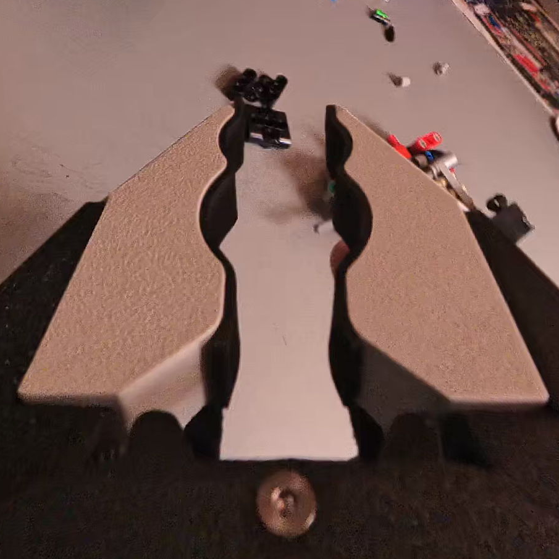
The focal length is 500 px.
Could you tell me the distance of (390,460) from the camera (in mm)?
63

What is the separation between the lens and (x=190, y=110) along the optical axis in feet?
0.772

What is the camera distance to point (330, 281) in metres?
0.236

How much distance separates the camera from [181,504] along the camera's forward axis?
0.057 meters

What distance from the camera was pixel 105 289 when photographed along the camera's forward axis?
8.1cm

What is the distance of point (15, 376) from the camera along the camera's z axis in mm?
71

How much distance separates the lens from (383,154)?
0.106m
